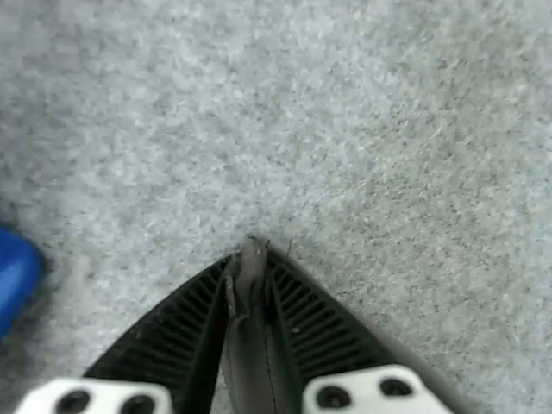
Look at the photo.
From where this photo was taken, how far away is point column 302, row 128? Report lengths in m. Format: JSON
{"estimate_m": 0.117}
From where this photo was taken, how far away is point column 425, row 180? Report lengths in m. Format: JSON
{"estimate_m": 0.128}
From where this photo was taken, how far away is point column 190, row 204? Report lengths in m. Format: JSON
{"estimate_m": 0.117}
From where this photo was taken, how far away is the dark shirt @ column 250, row 302? Report lengths in m. Format: JSON
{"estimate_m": 0.120}
From where this photo was taken, how far away is point column 505, row 22? Report lengths in m. Format: JSON
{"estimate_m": 0.120}
From where this photo was taken, how far away is point column 460, row 375? Report lengths in m. Format: JSON
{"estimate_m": 0.150}
What depth does the camera see point column 401, row 314 at? Report lengths in m. Format: JSON
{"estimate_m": 0.139}
